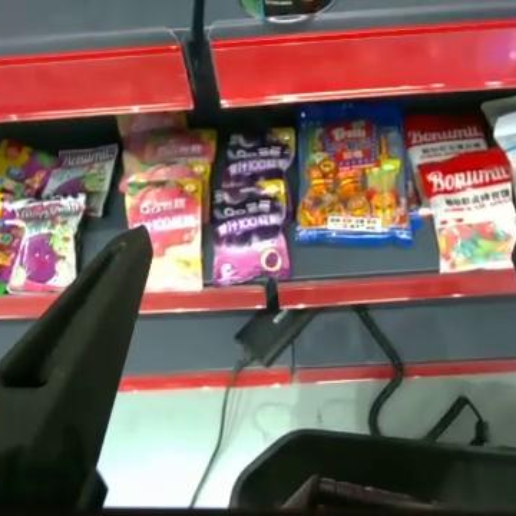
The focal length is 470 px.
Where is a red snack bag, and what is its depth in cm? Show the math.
Pixel: (467, 179)
Opposite edges: (462, 153), (479, 266)
Apparent size = √((479 - 462)² + (266 - 153)²) = 114 px
True size ≈ 16.6 cm
Distance from the camera = focal length · true size / apparent size = 470 · 16.6 / 114 = 68.4 cm
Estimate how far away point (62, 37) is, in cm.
28.9
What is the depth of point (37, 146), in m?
0.783
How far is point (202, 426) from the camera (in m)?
1.039
